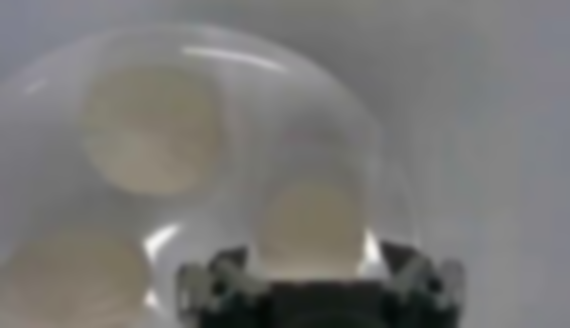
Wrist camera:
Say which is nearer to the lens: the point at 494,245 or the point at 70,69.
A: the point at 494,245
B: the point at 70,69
B
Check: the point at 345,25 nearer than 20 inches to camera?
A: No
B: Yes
B
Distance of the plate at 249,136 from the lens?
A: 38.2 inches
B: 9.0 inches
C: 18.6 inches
B
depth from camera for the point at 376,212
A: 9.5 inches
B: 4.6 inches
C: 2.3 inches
A
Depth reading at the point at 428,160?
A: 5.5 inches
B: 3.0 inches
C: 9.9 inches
C
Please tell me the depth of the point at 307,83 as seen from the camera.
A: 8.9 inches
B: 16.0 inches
A
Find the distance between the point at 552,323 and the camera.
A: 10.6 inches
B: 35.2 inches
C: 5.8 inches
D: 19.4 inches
A
